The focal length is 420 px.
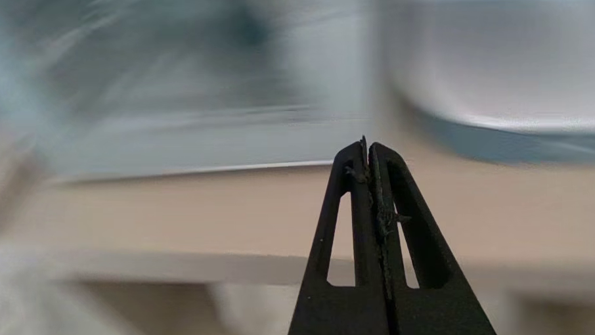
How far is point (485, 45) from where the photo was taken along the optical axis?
0.58 meters

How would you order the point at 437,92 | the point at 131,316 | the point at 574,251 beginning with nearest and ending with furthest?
the point at 574,251
the point at 437,92
the point at 131,316

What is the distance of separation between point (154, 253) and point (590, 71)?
574 millimetres

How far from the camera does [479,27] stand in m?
0.59

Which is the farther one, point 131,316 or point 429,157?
point 131,316

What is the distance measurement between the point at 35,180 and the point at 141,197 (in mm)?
138

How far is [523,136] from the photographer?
414mm

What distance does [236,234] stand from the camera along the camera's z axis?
0.45 metres

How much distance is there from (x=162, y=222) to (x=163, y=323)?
451 millimetres

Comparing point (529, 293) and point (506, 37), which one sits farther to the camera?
point (506, 37)

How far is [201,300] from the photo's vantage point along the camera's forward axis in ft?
3.00

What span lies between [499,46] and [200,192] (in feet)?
1.46

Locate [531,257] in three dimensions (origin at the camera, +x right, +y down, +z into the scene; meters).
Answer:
(0.223, 0.086, 0.385)

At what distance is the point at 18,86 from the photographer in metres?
0.42

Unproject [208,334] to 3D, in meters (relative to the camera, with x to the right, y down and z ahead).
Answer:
(-0.179, 0.339, 0.873)

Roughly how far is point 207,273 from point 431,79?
35.6cm

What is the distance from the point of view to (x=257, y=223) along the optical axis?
0.45m

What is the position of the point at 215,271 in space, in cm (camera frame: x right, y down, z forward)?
(-8.7, 11.2, 46.4)

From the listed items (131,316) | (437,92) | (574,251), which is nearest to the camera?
(574,251)

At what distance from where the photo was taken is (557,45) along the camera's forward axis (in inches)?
22.30

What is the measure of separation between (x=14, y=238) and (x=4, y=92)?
16.0cm

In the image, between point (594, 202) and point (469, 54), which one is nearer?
point (594, 202)

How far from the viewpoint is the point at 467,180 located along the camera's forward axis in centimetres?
44.8
